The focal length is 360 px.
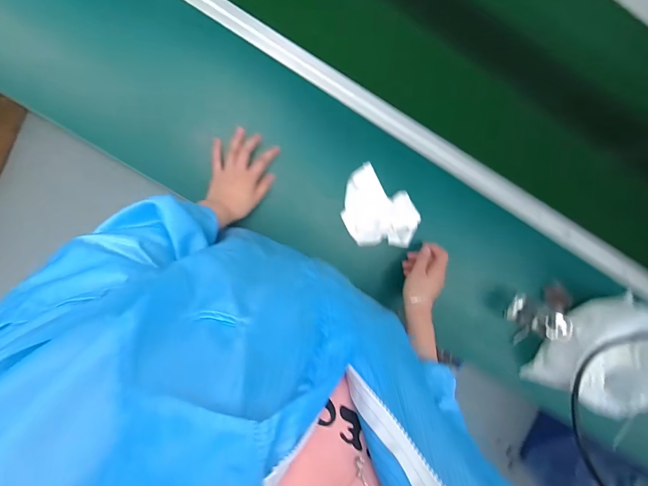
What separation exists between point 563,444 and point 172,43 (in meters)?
1.621

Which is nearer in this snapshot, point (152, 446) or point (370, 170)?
point (152, 446)

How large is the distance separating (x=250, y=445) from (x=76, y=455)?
2.82 inches

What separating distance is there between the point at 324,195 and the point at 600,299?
0.553 meters

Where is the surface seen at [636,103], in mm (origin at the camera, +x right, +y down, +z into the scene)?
(762, -343, 900)

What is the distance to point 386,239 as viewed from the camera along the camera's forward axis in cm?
69.5

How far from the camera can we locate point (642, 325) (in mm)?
599

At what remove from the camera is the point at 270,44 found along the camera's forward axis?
2.184ft

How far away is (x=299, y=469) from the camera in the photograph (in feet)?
0.631

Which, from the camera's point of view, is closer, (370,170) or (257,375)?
(257,375)

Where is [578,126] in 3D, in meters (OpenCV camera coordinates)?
(0.745, -0.344, 1.074)

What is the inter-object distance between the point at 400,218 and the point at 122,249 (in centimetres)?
46.1

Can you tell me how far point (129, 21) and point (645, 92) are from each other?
1.133m

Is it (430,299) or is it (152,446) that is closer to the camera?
(152,446)

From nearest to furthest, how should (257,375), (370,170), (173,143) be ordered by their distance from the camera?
1. (257,375)
2. (370,170)
3. (173,143)

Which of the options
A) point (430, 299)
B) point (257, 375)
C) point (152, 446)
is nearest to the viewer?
point (152, 446)

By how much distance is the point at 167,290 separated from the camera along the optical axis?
0.267 m

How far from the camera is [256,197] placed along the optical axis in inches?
24.49

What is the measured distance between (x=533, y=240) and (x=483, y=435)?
109.5 cm

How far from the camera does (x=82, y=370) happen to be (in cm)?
17.3

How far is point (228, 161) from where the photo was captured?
2.027 ft

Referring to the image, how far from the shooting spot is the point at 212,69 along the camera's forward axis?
69.0 cm

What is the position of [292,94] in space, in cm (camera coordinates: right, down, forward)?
(-6.3, -29.6, 70.6)
